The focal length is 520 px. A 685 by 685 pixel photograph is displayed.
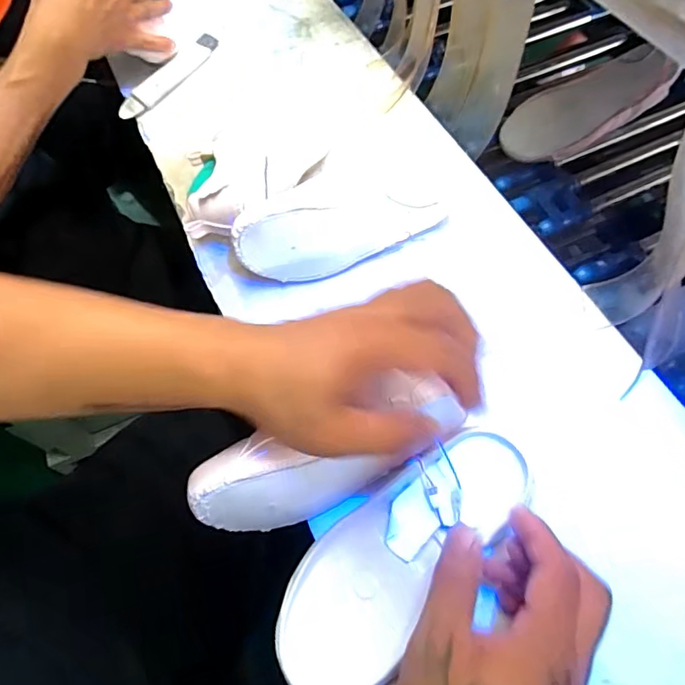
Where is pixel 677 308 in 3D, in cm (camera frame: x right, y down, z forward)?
(24.4, -2.5, 38.5)

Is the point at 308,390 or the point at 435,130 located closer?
the point at 308,390

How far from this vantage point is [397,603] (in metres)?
0.334

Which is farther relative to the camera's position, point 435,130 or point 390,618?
point 435,130

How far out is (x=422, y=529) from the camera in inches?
13.75

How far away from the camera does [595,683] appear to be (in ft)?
1.069

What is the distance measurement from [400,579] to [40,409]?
9.68 inches

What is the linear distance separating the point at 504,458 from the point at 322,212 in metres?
0.233

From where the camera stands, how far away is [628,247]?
1.764ft

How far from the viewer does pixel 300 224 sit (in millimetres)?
425

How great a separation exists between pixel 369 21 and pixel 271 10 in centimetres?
13.5

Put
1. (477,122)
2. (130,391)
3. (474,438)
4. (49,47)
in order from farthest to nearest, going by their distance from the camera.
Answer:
1. (477,122)
2. (49,47)
3. (474,438)
4. (130,391)

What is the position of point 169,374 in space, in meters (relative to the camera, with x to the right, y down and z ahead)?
(-0.095, 0.017, 0.289)

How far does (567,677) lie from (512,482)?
4.89 inches

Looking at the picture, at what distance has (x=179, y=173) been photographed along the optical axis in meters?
0.541

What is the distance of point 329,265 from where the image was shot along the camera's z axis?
1.498 feet

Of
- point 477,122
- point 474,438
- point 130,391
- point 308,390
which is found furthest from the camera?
point 477,122

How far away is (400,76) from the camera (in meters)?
0.595

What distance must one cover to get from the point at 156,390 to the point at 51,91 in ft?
1.162

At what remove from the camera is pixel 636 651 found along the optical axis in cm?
33.5

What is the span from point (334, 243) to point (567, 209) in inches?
11.00

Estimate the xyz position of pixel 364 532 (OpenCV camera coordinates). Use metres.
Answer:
(0.014, 0.127, 0.355)

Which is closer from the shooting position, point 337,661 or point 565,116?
point 337,661
